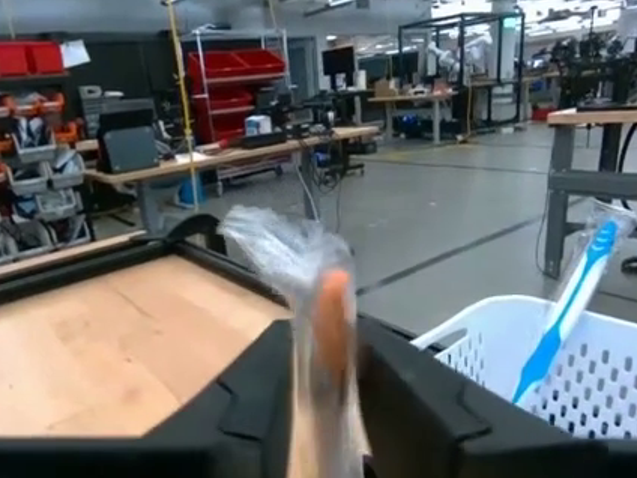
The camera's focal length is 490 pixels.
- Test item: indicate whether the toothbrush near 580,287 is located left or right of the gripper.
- right
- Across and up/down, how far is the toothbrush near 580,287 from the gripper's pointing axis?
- 16.2 centimeters to the right; 5.7 centimeters down
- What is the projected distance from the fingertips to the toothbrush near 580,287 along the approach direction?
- approximately 15.3 centimeters
